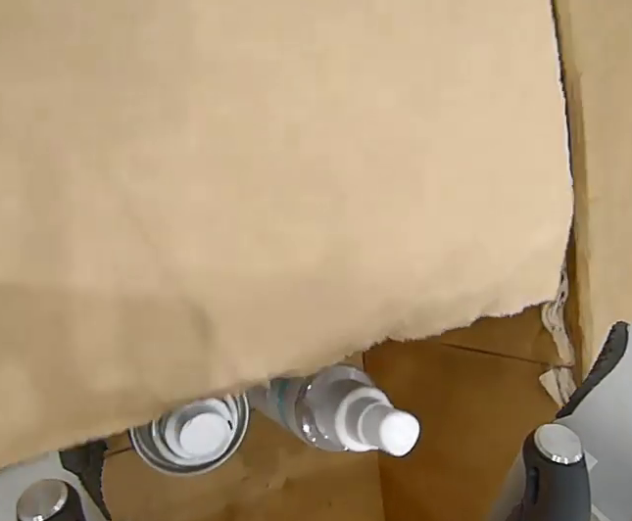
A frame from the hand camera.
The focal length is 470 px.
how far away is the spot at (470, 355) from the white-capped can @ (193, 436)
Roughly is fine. A string stretched from the white-capped can @ (193, 436) to the spot at (470, 355) would measure 14 cm.
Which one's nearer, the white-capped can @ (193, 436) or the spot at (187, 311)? Comparing the white-capped can @ (193, 436) and the spot at (187, 311), the smaller distance from the camera belongs to the spot at (187, 311).
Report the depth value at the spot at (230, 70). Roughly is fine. The distance from the camera to the spot at (230, 70) is 12 cm.
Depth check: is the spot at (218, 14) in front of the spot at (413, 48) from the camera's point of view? Yes.
